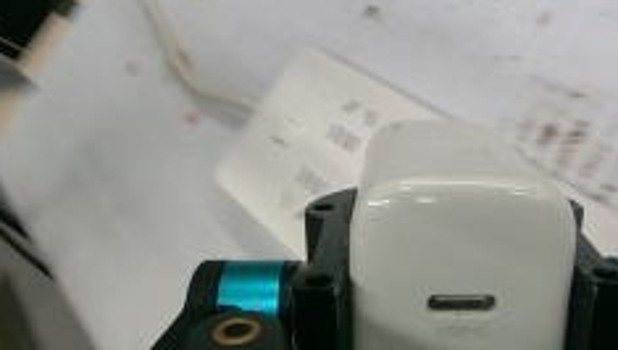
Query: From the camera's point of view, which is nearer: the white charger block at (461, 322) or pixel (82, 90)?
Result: Pretty sure it's the white charger block at (461, 322).
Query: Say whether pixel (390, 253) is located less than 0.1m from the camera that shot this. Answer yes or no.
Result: Yes
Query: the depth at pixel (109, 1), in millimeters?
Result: I'd estimate 512mm.
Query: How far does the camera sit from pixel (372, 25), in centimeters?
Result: Roughly 32.4cm from the viewpoint.
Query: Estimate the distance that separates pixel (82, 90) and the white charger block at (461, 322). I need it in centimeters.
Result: Around 45.7cm, point to point.
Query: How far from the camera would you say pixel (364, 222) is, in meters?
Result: Roughly 0.077m.
